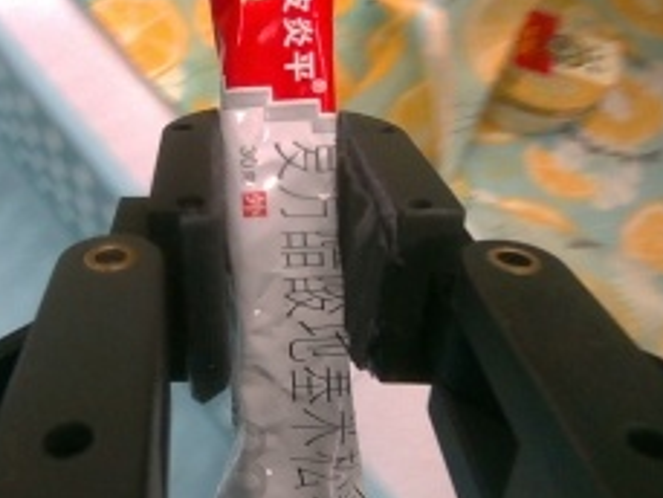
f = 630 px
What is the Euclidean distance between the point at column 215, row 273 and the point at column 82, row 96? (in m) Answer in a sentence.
The distance separating the point at column 215, row 273 and the point at column 82, row 96 is roughly 0.207 metres.

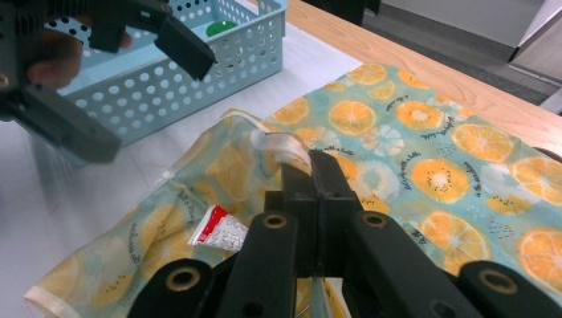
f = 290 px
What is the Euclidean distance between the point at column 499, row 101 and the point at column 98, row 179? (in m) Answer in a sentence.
The distance separating the point at column 499, row 101 and the point at column 98, row 179 is roughly 0.456 metres.

